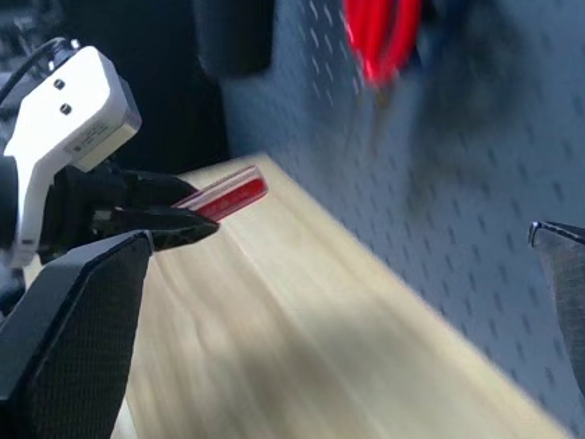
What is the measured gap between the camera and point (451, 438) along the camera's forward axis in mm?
351

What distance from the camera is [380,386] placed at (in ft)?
1.273

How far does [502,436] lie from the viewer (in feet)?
1.143

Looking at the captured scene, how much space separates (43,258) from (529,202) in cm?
26.5

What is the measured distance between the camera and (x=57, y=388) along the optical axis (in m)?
0.067

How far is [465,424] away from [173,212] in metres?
0.230

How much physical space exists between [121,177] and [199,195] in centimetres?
6.0

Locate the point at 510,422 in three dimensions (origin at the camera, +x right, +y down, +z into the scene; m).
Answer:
(0.140, 0.131, 0.356)

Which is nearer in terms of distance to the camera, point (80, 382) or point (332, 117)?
point (80, 382)

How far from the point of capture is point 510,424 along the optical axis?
35.5 cm

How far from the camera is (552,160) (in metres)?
0.271

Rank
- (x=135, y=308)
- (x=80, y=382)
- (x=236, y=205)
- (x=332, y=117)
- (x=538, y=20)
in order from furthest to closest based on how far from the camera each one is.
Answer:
1. (x=332, y=117)
2. (x=236, y=205)
3. (x=538, y=20)
4. (x=135, y=308)
5. (x=80, y=382)

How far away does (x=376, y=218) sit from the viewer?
18.68 inches

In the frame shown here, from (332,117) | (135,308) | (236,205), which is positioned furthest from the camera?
(332,117)

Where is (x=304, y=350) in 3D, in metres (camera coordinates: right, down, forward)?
(0.009, 0.099, 0.421)

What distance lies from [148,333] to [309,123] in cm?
24.9

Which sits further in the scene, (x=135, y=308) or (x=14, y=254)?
(x=14, y=254)

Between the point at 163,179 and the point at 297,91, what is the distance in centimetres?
23.6

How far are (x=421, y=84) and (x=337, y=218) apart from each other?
223mm

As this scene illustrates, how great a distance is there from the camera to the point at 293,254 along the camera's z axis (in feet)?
1.695

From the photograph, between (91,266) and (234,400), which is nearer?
(91,266)

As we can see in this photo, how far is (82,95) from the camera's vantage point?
0.269 metres

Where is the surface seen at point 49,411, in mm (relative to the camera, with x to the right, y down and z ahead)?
(-29, 23, 66)
